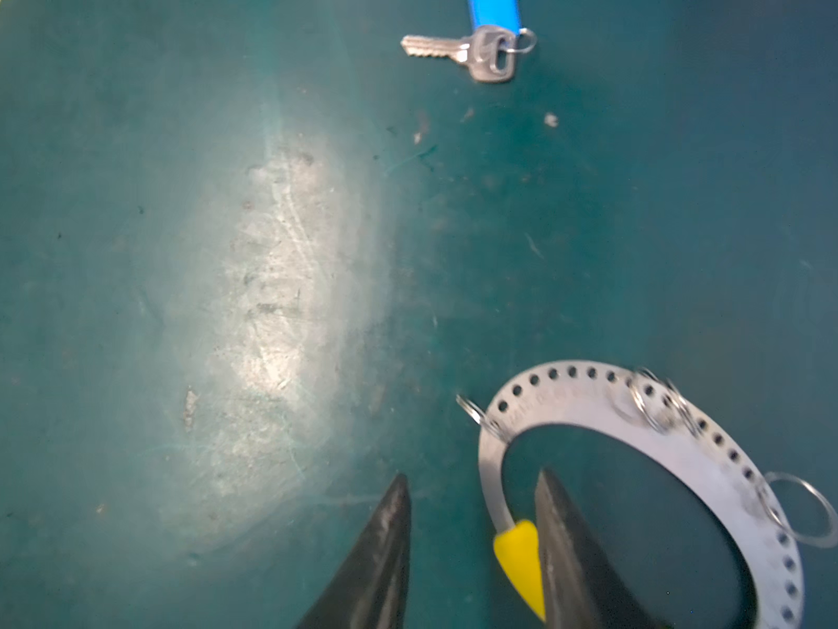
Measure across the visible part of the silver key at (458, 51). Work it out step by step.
Actual span ≈ 5.2 cm
Opposite edges: (404, 49), (514, 55)
Apparent span = √((514 − 404)² + (55 − 49)²) = 110 px
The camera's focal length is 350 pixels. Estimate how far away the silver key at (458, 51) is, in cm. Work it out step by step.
Distance from the camera = focal length × actual span / apparent span = 350 × 5.2 / 110 = 16.5 cm
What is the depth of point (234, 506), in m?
0.130
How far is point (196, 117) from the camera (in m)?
0.155
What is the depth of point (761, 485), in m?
0.140
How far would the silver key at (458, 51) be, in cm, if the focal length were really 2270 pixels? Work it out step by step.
Distance from the camera = focal length × actual span / apparent span = 2270 × 5.2 / 110 = 107.3 cm
